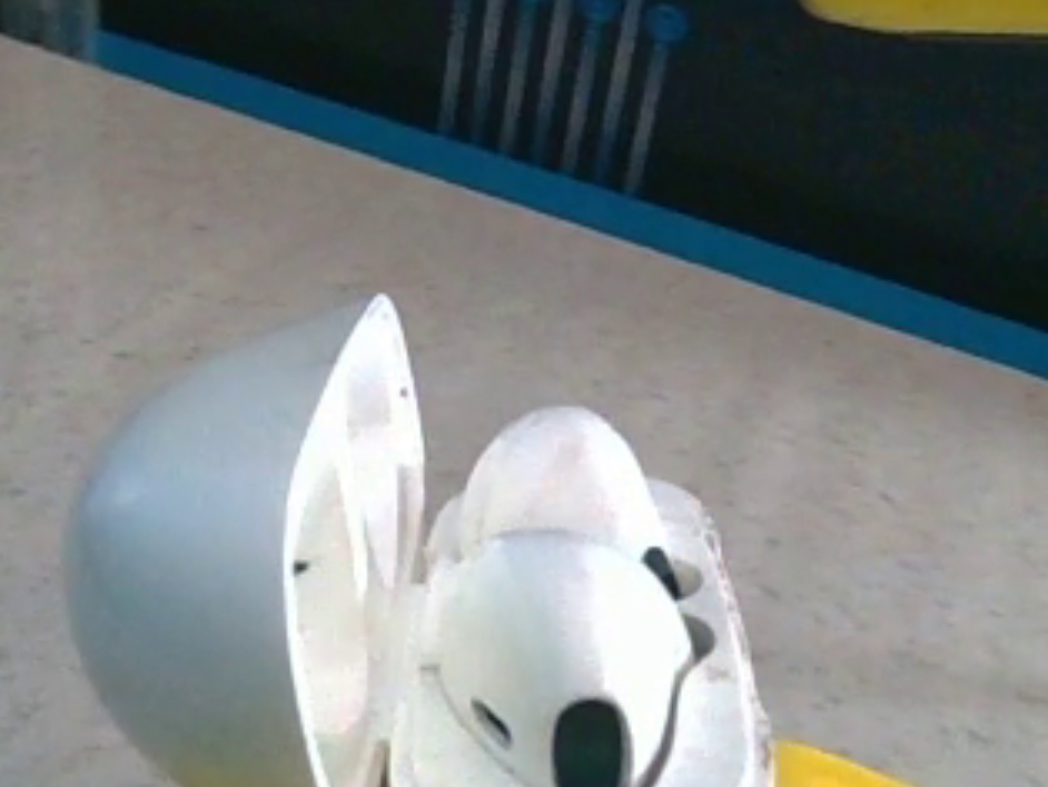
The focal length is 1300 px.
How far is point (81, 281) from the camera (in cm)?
53.6
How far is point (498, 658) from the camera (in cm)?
6.5
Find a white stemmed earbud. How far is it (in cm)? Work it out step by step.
Position in the image: (562, 655)
Edge pixels: (438, 665), (689, 665)
Apparent size = 689 - 438 = 251 px
Physical size ~ 1.3 cm
Depth = focal length * physical size / apparent size = 1300 * 1.3 / 251 = 6.7 cm
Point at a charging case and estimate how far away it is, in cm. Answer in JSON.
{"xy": [245, 571], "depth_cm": 5.9}
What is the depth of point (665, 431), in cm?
51.2
